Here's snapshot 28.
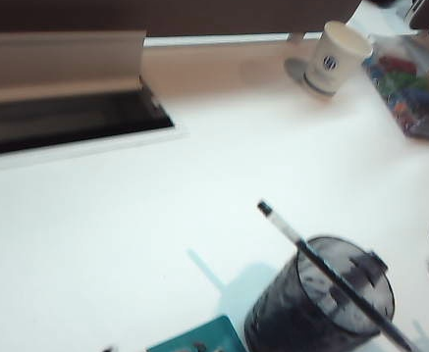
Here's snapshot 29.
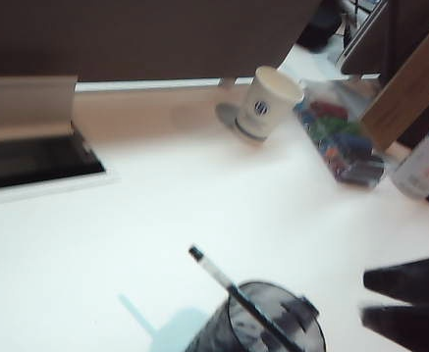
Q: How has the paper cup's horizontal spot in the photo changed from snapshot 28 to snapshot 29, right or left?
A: Left
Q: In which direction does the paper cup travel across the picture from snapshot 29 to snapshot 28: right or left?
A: Right
